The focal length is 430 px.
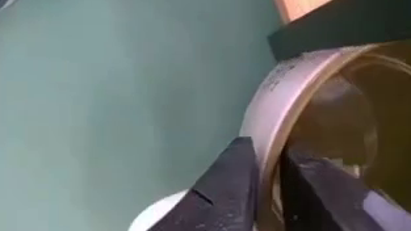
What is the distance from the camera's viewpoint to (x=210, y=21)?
0.172 meters

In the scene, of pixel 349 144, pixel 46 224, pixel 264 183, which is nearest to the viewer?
pixel 264 183

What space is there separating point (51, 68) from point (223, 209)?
0.424 feet

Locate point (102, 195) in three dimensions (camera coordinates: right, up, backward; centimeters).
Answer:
(-4.2, -3.2, -18.1)

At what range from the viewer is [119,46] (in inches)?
6.87

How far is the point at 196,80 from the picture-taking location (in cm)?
17.5

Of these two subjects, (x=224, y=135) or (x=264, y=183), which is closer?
(x=264, y=183)

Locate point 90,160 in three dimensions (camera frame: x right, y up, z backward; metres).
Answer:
(-0.047, -0.018, -0.180)

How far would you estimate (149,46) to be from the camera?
17.4cm

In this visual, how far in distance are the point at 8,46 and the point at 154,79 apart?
60 millimetres

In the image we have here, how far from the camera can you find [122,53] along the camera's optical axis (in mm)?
175

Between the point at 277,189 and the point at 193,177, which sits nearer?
the point at 277,189

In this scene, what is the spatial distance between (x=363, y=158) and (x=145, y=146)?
87mm

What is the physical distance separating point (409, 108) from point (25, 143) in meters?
0.152

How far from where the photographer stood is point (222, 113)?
0.176m

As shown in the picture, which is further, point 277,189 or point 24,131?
point 24,131

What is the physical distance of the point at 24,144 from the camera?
0.591 feet

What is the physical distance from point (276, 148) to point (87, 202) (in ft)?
0.367

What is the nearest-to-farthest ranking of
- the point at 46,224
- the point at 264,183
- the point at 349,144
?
the point at 264,183
the point at 349,144
the point at 46,224

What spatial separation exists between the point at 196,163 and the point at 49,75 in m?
0.069

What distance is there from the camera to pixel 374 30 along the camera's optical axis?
0.079 meters

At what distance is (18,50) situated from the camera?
0.578ft

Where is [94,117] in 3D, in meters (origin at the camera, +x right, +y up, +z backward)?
(-0.045, -0.001, -0.178)
